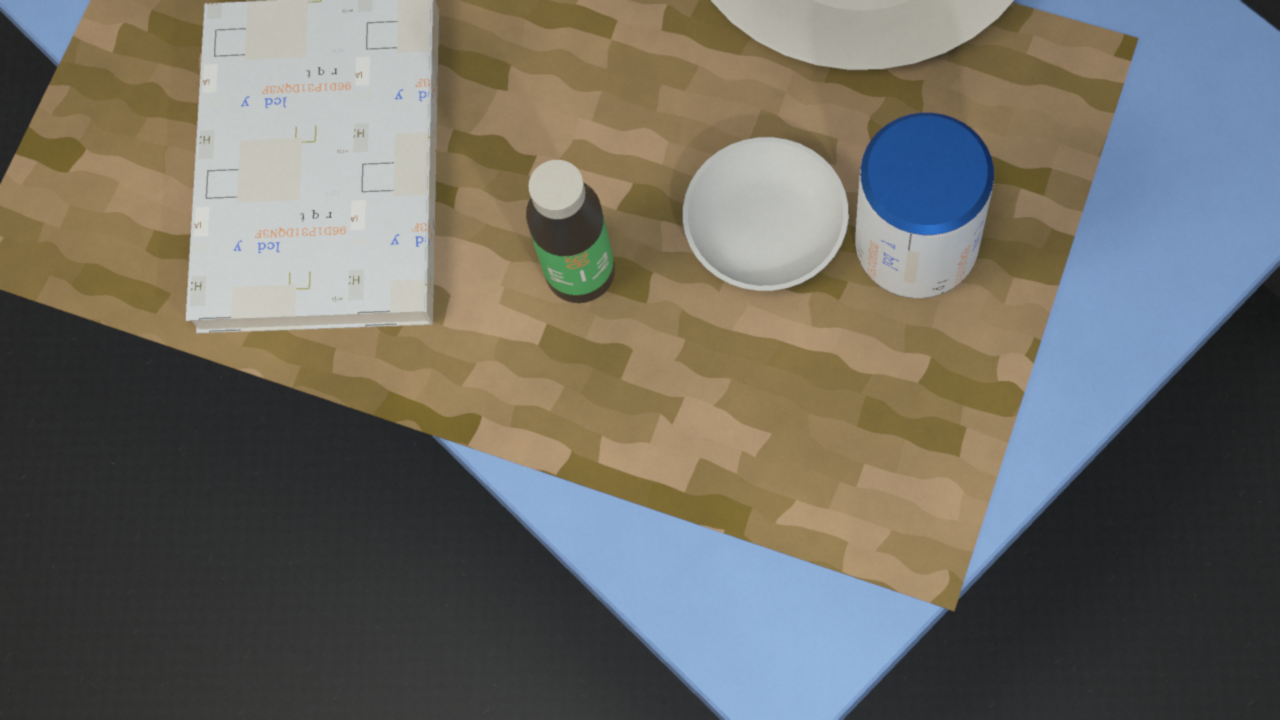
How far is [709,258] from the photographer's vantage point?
1232mm

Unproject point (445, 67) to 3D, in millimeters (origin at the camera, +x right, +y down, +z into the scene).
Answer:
(-123, -186, 1302)

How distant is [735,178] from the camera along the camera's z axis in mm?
1256

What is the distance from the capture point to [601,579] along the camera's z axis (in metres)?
1.191

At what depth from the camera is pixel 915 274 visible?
46.76 inches

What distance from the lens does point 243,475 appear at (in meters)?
1.918

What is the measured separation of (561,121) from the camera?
1284mm

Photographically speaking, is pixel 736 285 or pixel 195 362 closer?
pixel 736 285

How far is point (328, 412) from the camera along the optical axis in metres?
1.931

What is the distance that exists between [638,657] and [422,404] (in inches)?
26.12

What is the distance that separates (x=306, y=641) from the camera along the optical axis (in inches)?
73.37

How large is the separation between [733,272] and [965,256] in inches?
5.52

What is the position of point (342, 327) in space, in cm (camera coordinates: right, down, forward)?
(-18.1, -2.0, 125.0)

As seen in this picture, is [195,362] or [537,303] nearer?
[537,303]

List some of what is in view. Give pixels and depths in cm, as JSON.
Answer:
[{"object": "book", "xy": [315, 166], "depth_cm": 126.0}, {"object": "bowl", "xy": [765, 213], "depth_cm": 125.0}]

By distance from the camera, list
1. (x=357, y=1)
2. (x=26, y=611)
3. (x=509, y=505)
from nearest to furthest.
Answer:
(x=509, y=505)
(x=357, y=1)
(x=26, y=611)

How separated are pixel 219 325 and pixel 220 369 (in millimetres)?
718

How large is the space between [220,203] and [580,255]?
0.791 ft
